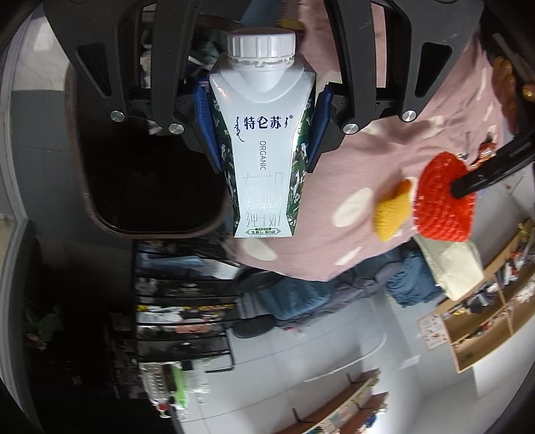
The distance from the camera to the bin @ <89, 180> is 18.4 cm.
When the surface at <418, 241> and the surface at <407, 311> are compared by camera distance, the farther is the surface at <407, 311>.
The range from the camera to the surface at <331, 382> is 119.6 cm.
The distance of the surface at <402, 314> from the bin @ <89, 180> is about 346.3 cm.
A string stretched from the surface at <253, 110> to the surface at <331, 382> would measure 185.1 cm.
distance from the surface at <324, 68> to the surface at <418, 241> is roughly 181.9 cm
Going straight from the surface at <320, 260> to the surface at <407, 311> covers 305.7 cm.
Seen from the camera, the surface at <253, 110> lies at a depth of 7.6 cm.
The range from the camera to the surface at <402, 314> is 232.1 cm.
